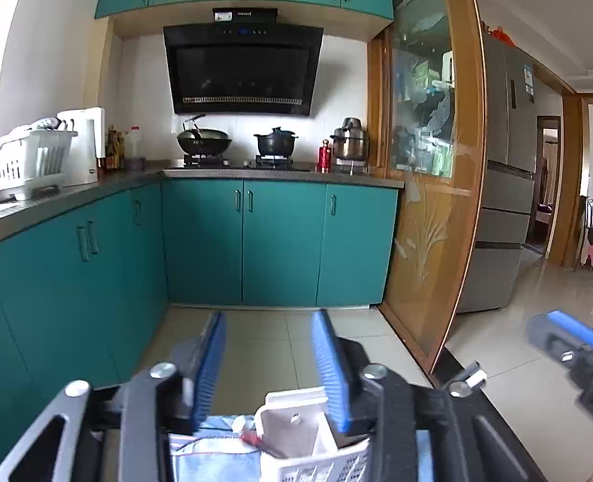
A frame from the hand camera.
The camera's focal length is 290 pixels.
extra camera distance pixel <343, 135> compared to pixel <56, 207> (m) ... 1.258
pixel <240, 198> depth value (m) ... 1.436
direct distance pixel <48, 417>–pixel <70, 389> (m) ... 0.013
